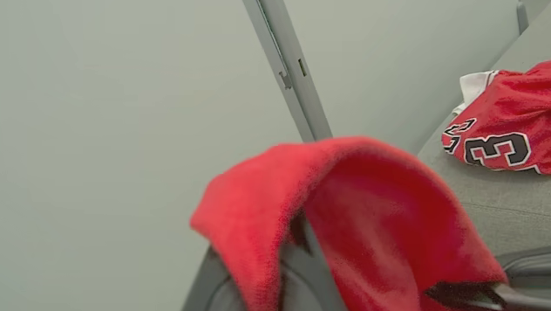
1. How far away does pixel (214, 131) sit from the point where this was shot?
1) 0.737 meters
2) 0.414 meters
1
2. dist pixel (208, 125) to the distant jersey located at (529, 120)?
1) 1.003 meters
2) 0.218 meters
3) 0.468 meters
3
3. The distant jersey located at (529, 120) is how far from the camera?
1) 0.520 meters
2) 0.921 meters
1
4. Which is at a greater distance from the camera, pixel (148, 32) or pixel (262, 132)?
1) pixel (262, 132)
2) pixel (148, 32)
1
5. Is the distance from the camera to pixel (493, 152) greater than the distance to pixel (208, 125)?
1) No
2) Yes
1
6. What's the depth of pixel (97, 168) in this frame?
1) 0.610 meters
2) 0.410 meters
1
